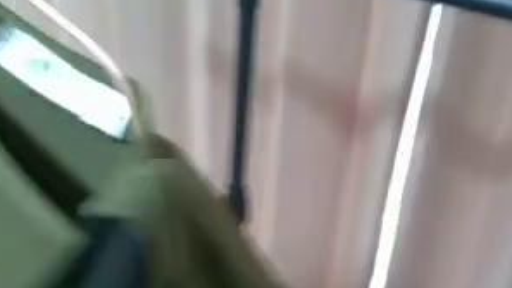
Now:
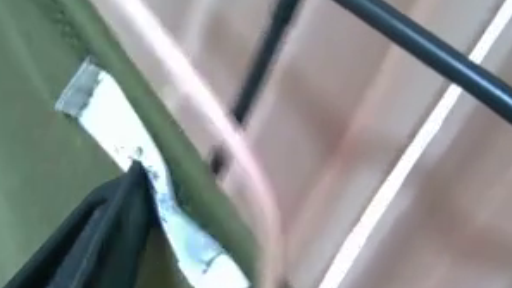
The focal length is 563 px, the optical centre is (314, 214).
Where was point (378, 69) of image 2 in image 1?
[359, 32]
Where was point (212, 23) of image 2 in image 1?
[209, 52]
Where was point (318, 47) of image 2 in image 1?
[300, 33]
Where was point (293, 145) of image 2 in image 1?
[311, 130]
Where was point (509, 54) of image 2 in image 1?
out of view
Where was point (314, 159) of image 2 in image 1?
[333, 135]
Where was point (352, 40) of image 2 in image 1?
[327, 14]
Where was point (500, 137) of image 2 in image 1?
[489, 49]
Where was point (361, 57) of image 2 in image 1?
[340, 27]
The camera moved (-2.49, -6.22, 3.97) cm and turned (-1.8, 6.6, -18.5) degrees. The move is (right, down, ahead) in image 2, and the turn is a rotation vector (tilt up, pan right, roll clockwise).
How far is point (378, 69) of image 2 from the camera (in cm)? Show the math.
In image 1: (359, 32)
Lens distortion: small
Without the rotation = (359, 32) rotated by (1.8, -6.6, 18.5) degrees = (354, 28)
Parallax in y = 28 - 69 = -41 px
Pixels from centre = 28 - 214 = -186 px
Depth = (focal length × move down - pixels from centre × move ahead) / parallax = (563 × (-6.22) - (-186) × 3.97) / (-41) = (-3501.86 - (-738.42)) / (-41) = -2763.44 / (-41) = 67.4 cm
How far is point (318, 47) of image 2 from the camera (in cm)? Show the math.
In image 1: (300, 33)
Lens distortion: small
Without the rotation = (300, 33) rotated by (1.8, -6.6, 18.5) degrees = (297, 7)
Parallax in y = 7 - 47 = -40 px
Pixels from centre = 7 - 214 = -207 px
Depth = (focal length × move down - pixels from centre × move ahead) / parallax = (563 × (-6.22) - (-207) × 3.97) / (-40) = (-3501.86 - (-821.79)) / (-40) = -2680.07 / (-40) = 67.0 cm
